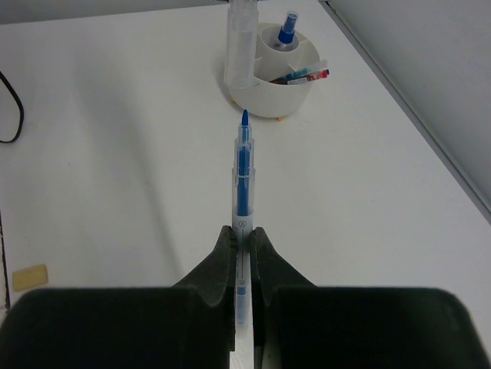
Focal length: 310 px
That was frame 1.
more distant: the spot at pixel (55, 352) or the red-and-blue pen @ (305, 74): red-and-blue pen @ (305, 74)
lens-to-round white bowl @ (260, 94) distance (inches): 18.6
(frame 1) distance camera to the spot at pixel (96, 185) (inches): 16.9
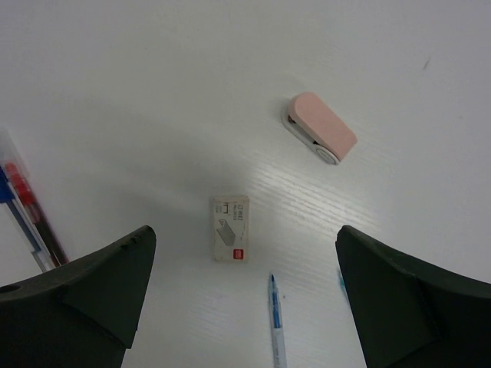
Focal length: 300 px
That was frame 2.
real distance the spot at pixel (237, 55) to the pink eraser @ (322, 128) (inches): 3.9
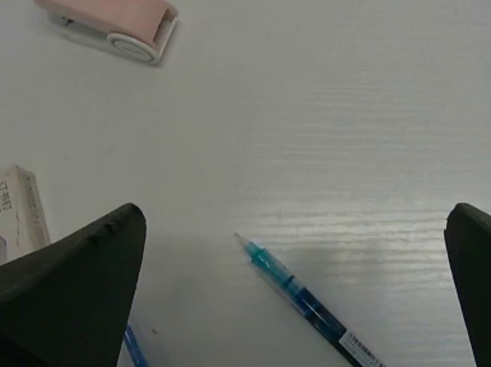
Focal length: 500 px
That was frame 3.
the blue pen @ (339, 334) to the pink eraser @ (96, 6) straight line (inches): 7.0
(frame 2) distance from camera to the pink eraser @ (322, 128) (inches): 9.1
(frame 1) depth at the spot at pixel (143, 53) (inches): 22.3
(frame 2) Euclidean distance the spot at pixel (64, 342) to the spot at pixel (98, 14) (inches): 10.7
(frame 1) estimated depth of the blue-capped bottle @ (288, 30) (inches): 17.5
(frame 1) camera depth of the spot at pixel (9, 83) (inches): 19.2
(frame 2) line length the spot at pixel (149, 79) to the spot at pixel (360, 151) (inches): 7.6
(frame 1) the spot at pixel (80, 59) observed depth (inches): 21.0
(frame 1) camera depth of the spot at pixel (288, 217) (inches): 17.9
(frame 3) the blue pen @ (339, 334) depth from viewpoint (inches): 8.5
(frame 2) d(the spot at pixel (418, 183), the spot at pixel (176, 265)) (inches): 8.9
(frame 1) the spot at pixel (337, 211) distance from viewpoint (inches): 18.6
